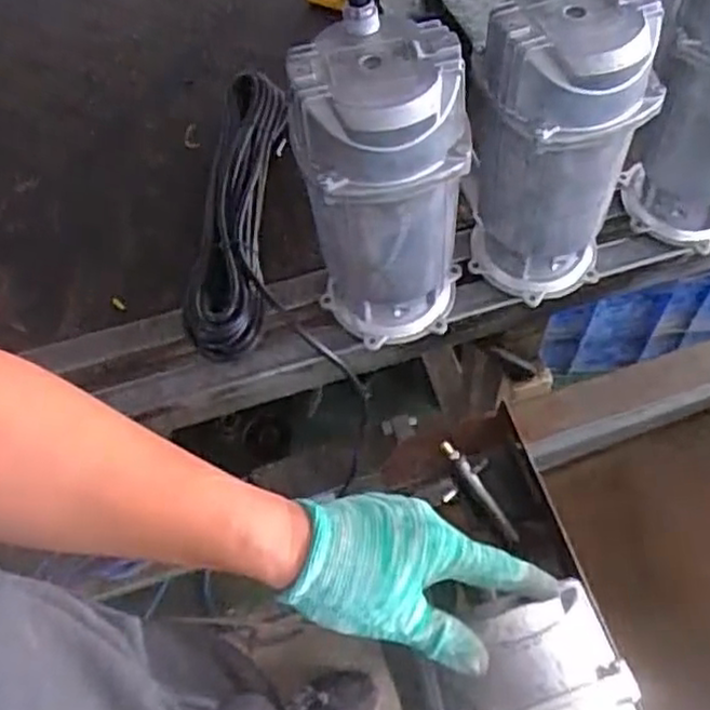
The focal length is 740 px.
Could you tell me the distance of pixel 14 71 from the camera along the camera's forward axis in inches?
35.66

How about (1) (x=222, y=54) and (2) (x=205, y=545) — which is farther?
(1) (x=222, y=54)

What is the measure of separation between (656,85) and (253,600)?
110.5 centimetres

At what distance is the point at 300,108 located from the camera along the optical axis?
481 mm

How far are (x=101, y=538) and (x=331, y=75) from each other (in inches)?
12.56

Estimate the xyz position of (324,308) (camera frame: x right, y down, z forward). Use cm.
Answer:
(-2.9, -4.9, 74.2)

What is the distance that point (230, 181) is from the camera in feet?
2.738

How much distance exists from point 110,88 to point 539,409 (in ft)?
2.139

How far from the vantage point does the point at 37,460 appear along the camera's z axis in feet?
1.394

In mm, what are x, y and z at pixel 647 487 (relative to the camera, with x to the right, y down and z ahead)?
(298, 132, 759)

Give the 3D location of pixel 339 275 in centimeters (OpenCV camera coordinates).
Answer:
(-1.3, -7.4, 66.3)

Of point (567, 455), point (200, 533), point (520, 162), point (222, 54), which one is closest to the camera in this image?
point (200, 533)

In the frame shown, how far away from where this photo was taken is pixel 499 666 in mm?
468

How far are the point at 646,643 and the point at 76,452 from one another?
57.9 centimetres

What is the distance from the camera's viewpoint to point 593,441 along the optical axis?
2.308 ft

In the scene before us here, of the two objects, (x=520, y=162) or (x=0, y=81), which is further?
(x=0, y=81)

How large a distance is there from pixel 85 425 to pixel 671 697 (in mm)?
604

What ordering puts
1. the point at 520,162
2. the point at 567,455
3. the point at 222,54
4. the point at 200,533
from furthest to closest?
the point at 222,54
the point at 567,455
the point at 520,162
the point at 200,533

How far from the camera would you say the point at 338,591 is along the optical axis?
0.453 meters

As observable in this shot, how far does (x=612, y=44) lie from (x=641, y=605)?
54.0 centimetres

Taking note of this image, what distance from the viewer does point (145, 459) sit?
0.445 metres

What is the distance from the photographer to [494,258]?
72.5cm

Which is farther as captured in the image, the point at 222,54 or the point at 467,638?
the point at 222,54
